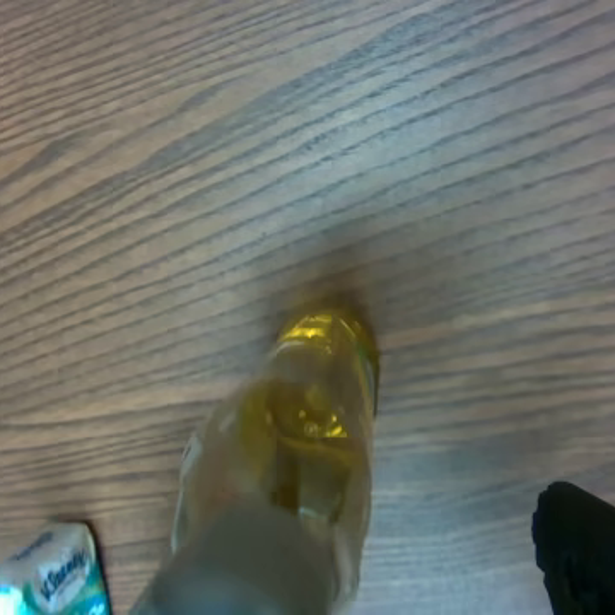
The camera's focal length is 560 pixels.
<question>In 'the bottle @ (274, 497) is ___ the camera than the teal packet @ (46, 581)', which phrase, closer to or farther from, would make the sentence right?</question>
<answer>Closer to.</answer>
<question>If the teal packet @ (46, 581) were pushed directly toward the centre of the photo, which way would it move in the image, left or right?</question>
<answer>Right.</answer>
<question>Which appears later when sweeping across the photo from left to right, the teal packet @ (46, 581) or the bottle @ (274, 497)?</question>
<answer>The bottle.</answer>
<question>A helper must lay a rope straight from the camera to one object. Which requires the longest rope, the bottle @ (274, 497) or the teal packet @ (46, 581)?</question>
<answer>The teal packet.</answer>
